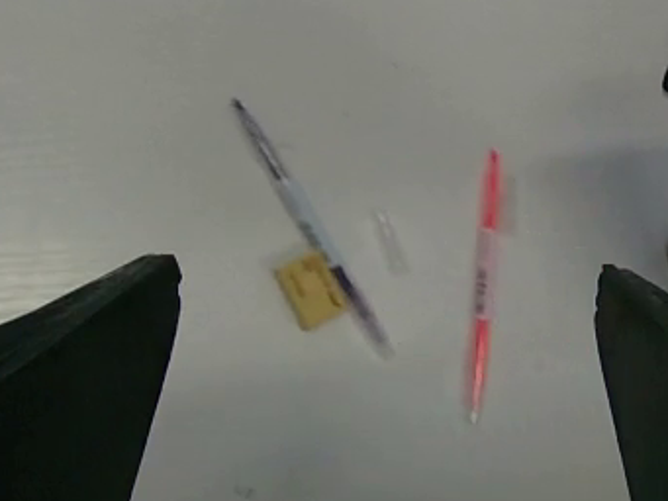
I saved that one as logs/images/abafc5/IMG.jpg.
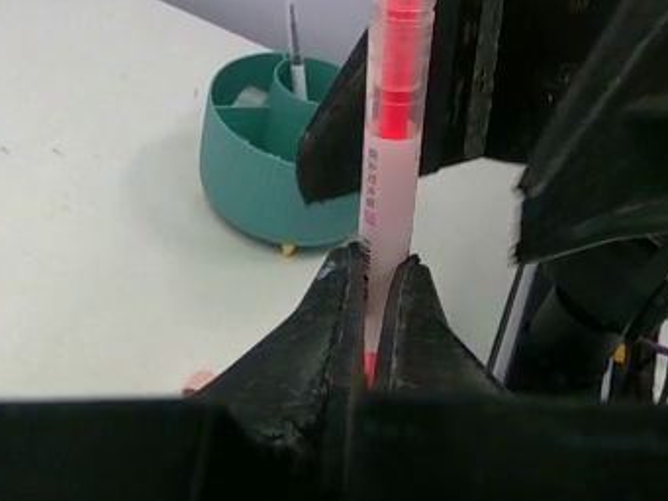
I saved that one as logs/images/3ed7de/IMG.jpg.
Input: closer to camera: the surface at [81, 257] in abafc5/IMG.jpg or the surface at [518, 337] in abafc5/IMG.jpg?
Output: the surface at [81, 257] in abafc5/IMG.jpg
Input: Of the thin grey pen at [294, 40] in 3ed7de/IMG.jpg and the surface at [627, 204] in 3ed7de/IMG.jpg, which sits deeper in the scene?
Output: the thin grey pen at [294, 40] in 3ed7de/IMG.jpg
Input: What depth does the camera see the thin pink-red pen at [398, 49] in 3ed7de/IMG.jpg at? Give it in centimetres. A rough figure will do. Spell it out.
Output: twelve centimetres
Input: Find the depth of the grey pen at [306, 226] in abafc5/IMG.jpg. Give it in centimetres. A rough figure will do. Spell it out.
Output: thirty-seven centimetres
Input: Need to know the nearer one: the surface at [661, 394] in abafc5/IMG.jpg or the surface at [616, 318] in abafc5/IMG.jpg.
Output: the surface at [661, 394] in abafc5/IMG.jpg
